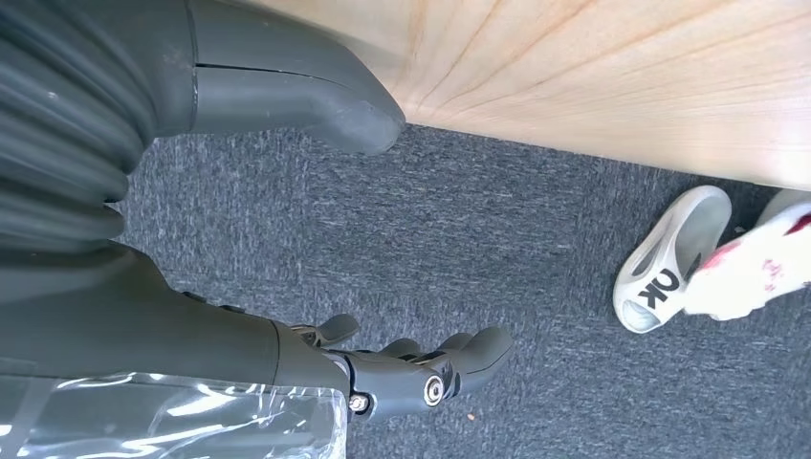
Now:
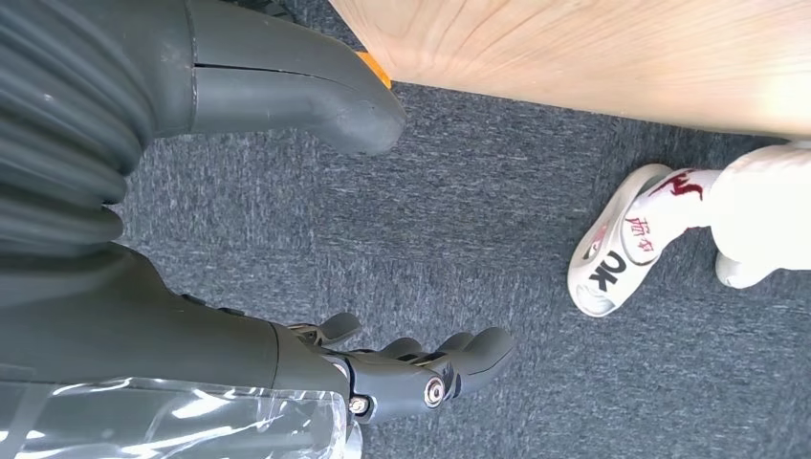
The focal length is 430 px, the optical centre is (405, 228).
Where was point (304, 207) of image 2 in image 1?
[292, 239]
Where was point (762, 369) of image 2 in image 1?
[744, 405]
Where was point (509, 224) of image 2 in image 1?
[494, 259]
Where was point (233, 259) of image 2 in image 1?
[220, 289]
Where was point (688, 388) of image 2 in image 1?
[672, 424]
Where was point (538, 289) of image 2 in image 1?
[523, 323]
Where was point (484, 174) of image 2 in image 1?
[470, 210]
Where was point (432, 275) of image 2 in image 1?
[418, 308]
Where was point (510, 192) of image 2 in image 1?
[495, 228]
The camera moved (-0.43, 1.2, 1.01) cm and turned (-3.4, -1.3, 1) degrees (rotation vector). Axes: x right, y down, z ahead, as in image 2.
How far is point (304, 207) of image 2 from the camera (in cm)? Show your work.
Match in image 1: (292, 239)
Lens distortion: small
Corrected for the turn = (292, 239) rotated by (3.4, 1.3, -1) degrees = (302, 215)
Shift in y = 215 − 207 = 8 px, too small to triangulate
Depth by eye ≈ 63.2 cm
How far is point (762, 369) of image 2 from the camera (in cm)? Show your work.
Match in image 1: (744, 405)
Lens distortion: small
Corrected for the turn = (744, 405) rotated by (3.4, 1.3, -1) degrees = (755, 373)
Shift in x = 755 − 762 = -7 px, too small to triangulate
Depth by eye ≈ 82.0 cm
